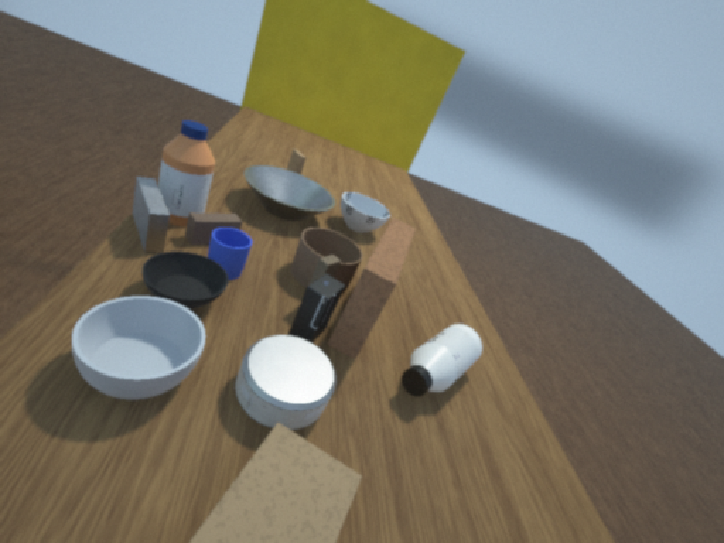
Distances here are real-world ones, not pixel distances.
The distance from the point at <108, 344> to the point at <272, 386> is 14.2 centimeters.
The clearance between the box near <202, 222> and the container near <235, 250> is 3.2 centimeters.
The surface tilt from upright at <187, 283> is 89°.
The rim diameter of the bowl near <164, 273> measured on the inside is 7.8 centimeters.
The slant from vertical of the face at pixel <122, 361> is 90°.
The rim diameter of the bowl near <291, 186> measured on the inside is 15.2 centimeters.
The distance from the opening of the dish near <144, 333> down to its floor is 3.3 centimeters.
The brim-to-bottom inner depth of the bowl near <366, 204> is 4.7 centimeters.
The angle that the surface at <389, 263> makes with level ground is 0°.
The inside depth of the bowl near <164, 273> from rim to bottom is 2.2 centimeters.
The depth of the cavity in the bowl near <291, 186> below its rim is 4.4 centimeters.
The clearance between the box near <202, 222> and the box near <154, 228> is 3.2 centimeters.
